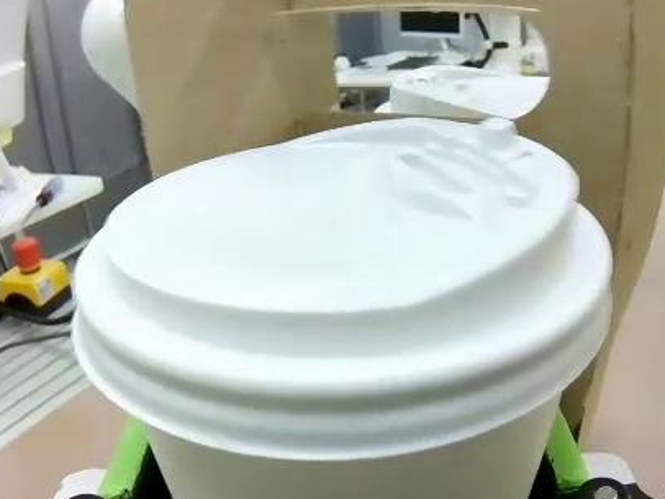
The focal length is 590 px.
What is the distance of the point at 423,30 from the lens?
2.84 m

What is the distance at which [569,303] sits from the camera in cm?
7.0

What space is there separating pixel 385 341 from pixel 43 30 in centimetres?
365.0

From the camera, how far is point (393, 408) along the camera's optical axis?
63mm

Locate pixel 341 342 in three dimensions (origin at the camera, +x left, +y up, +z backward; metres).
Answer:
(-0.001, -0.010, -0.063)

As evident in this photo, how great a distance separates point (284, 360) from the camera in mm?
64

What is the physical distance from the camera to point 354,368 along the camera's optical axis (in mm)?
63

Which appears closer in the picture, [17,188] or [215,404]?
[215,404]

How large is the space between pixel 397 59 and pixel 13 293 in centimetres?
229.7

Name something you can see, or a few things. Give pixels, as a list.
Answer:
- handle panel (410, 38)

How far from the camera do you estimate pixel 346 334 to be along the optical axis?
0.06 meters

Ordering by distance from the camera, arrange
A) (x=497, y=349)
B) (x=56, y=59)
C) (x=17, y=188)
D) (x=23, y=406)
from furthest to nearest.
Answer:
(x=56, y=59), (x=17, y=188), (x=23, y=406), (x=497, y=349)

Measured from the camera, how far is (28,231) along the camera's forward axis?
0.90m

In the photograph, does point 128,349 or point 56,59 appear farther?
point 56,59

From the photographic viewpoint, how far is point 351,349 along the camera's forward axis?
2.50 inches

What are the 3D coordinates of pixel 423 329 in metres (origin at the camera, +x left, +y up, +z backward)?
(-0.010, -0.009, -0.063)

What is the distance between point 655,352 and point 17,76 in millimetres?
1150
